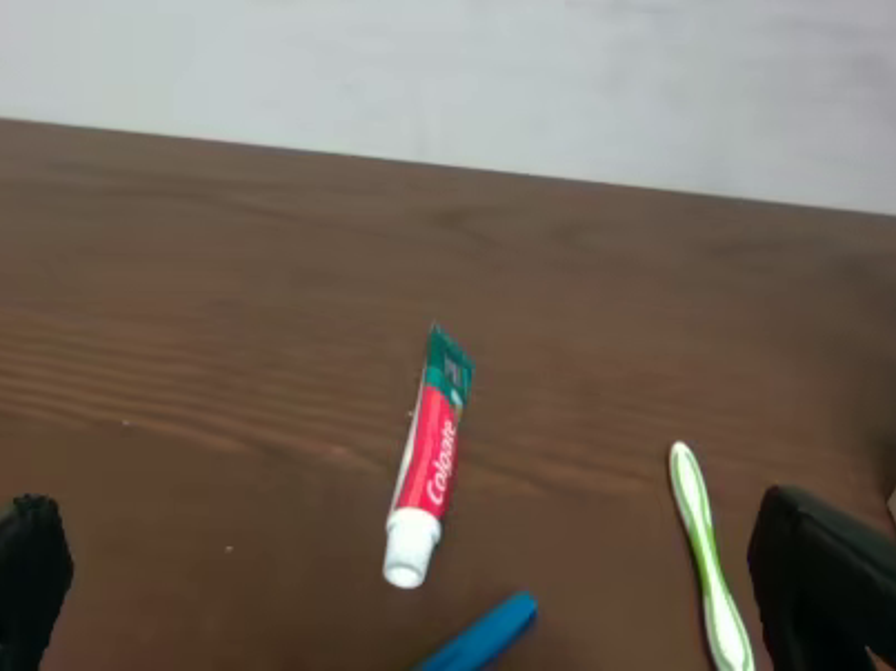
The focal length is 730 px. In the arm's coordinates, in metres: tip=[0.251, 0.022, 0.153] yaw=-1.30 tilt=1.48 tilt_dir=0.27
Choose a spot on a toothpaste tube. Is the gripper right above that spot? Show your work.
Toothpaste tube: pixel (427, 458)
Going straight down, the gripper lands: below the image
Offset right in the image ≈ 0.026 m
Offset up in the image ≈ 0.157 m
Image right, in the arm's axes = (cos(yaw), sin(yaw)) = (cos(-1.30), sin(-1.30)) = (0.267, -0.964)
Image up, in the arm's axes = (-sin(yaw), cos(yaw)) = (0.964, 0.267)
Move = offset right × image right + offset up × image up = 0.026 × (0.267, -0.964) + 0.157 × (0.964, 0.267) = (0.158, 0.017) m
Goal = tip + move = (0.251, 0.022) + (0.158, 0.017) = (0.409, 0.039) m
Distance to move = √(0.158² + 0.017²) = 0.159 m
Lined up (within 0.02 m)? 0.159 ≥ 0.02, so no
